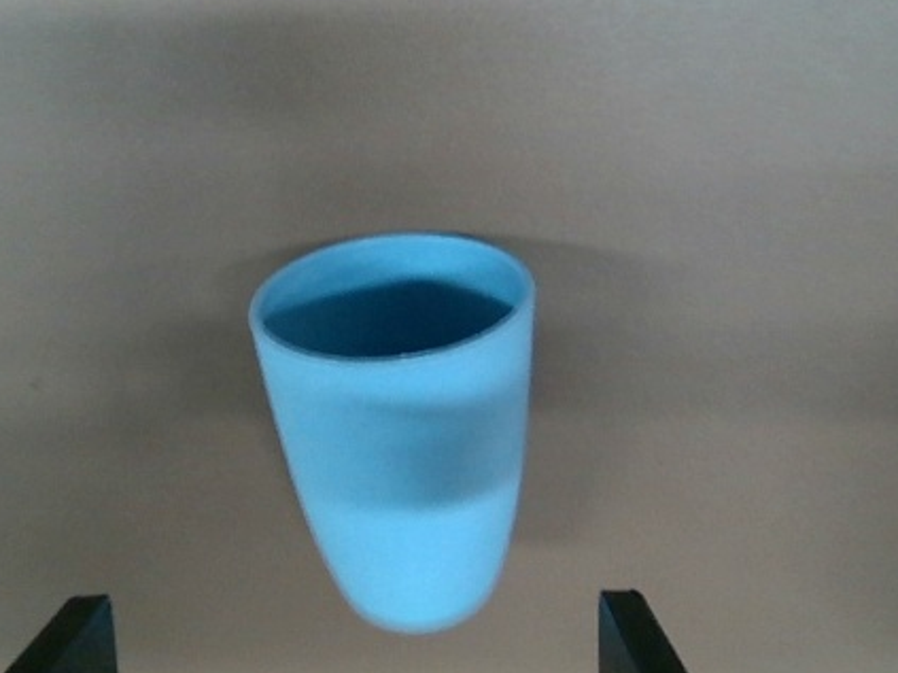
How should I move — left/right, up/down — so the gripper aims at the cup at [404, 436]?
right 0.9 cm; up 2.2 cm

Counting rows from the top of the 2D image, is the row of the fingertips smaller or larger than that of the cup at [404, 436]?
larger

